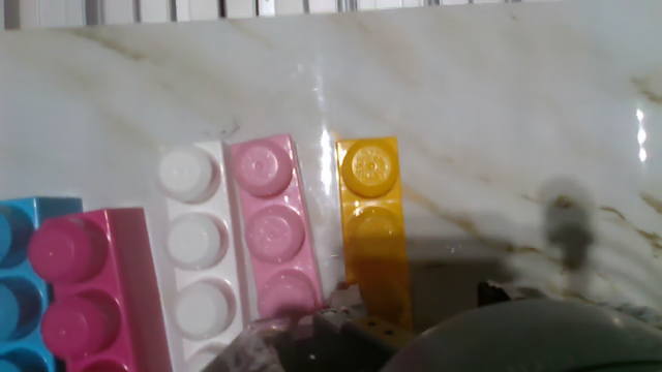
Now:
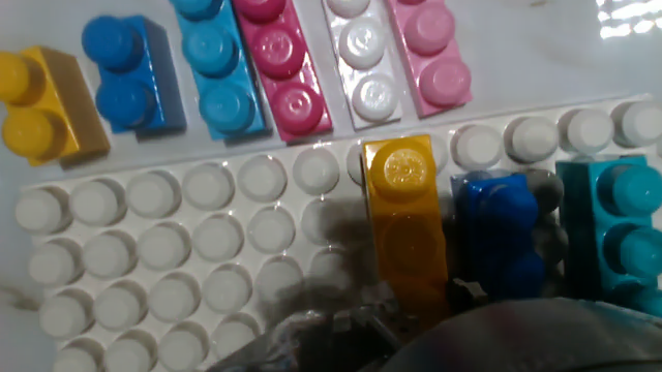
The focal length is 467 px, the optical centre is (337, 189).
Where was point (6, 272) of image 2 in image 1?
out of view
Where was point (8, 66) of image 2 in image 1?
out of view
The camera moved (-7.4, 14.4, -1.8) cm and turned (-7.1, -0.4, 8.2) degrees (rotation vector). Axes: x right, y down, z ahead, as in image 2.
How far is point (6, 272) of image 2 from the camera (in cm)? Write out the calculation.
Same point in image 1: out of view, so can't triangulate
Depth by eye ≈ 24.9 cm
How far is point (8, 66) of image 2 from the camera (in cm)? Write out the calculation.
Same point in image 1: out of view, so can't triangulate
Depth by eye ≈ 19.9 cm
